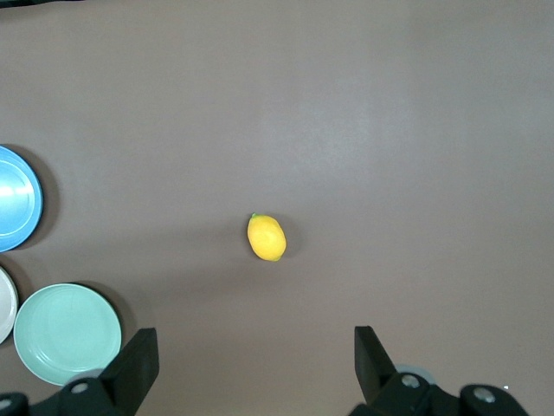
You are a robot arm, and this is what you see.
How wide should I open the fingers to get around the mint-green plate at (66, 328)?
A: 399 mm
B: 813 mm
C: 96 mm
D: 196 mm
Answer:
D
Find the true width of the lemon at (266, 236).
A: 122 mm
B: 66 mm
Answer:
B
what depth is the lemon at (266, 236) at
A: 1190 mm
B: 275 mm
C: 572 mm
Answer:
C
